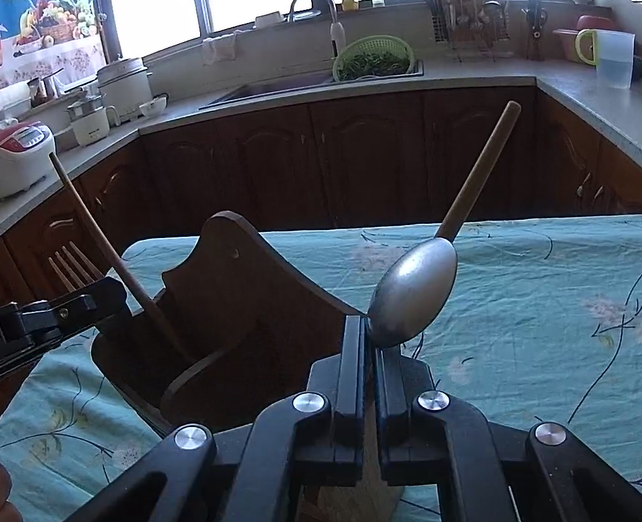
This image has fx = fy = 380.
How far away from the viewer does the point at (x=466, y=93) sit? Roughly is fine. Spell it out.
Ninety-seven centimetres.
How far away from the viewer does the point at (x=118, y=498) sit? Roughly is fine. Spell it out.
Five centimetres.
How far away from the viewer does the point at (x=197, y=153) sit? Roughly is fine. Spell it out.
One hundred twenty-eight centimetres.
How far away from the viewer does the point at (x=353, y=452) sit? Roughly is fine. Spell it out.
Seven centimetres.
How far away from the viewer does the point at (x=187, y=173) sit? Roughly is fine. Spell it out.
One hundred thirty-four centimetres.
